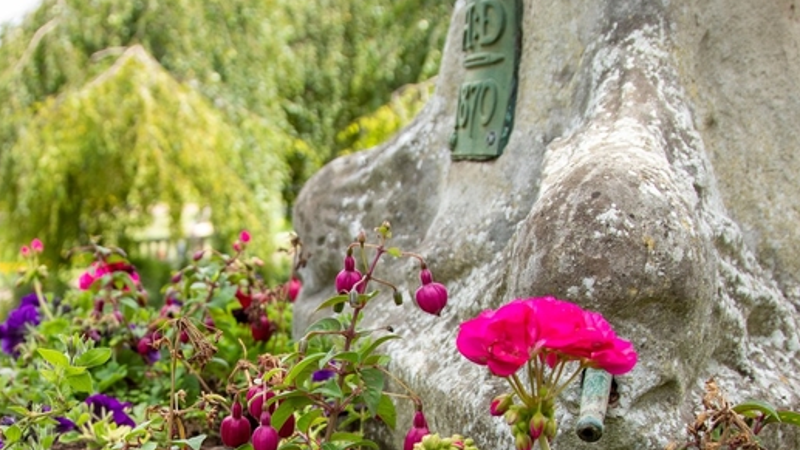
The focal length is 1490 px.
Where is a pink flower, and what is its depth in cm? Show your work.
Pixel: (542, 337)
Endpoints: (457, 333), (635, 348)
Span in the image = √((635 − 457)² + (348 − 333)²) = 179 px
Real span ≈ 8.6 cm
Depth = focal length × real span / span in the image = 1490 × 8.6 / 179 = 71.6 cm
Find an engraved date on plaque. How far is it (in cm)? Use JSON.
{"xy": [489, 64], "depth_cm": 109.9}
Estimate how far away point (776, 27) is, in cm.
102.6
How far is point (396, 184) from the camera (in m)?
1.236
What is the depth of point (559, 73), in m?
1.047
